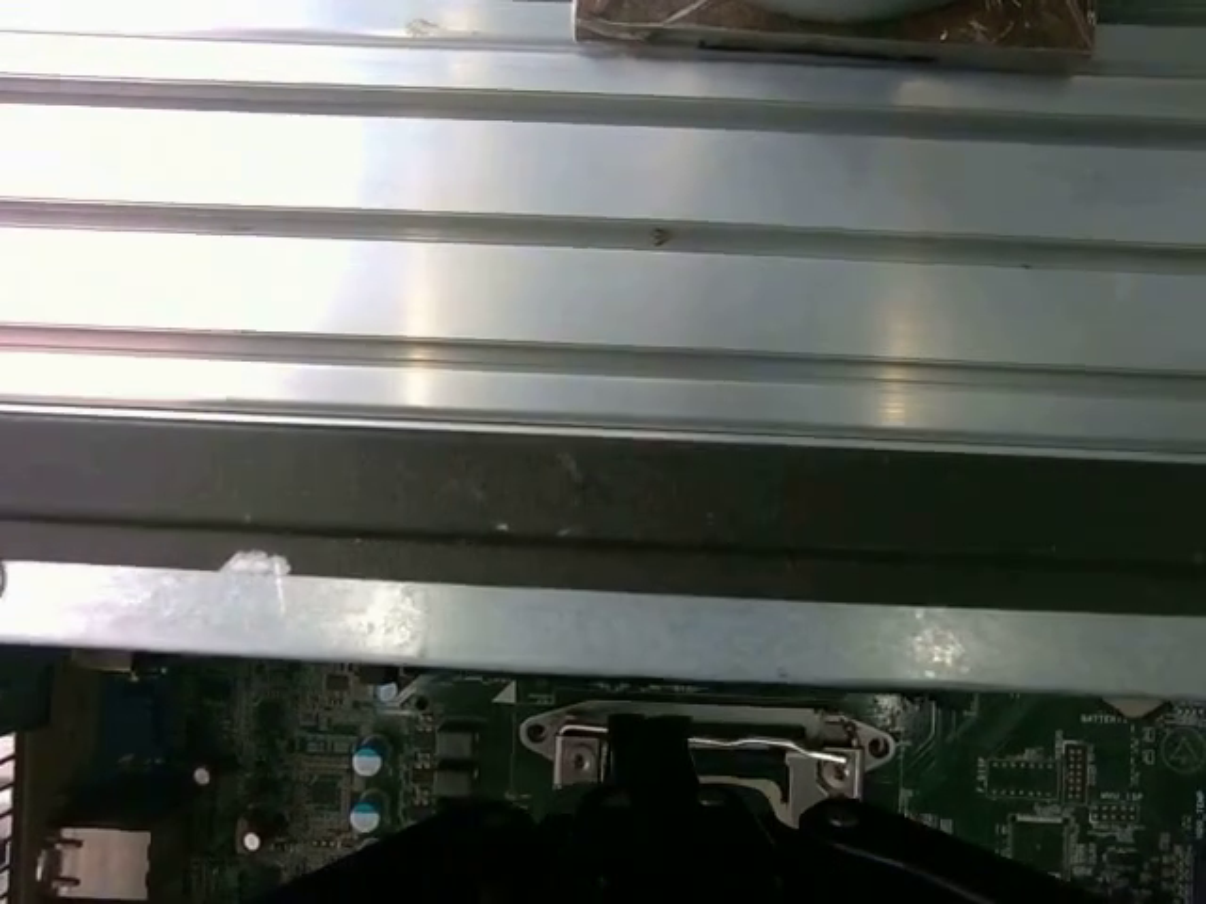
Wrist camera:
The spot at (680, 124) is 0.000 metres above the tabletop.
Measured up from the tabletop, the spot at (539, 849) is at 0.135 metres.
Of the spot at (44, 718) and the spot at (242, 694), the spot at (44, 718) is higher.
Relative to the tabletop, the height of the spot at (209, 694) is 0.033 metres.
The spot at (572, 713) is 0.038 metres above the tabletop.
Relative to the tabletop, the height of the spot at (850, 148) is 0.000 metres.
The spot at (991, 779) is 0.034 metres above the tabletop.
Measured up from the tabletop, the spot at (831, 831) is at 0.131 metres.
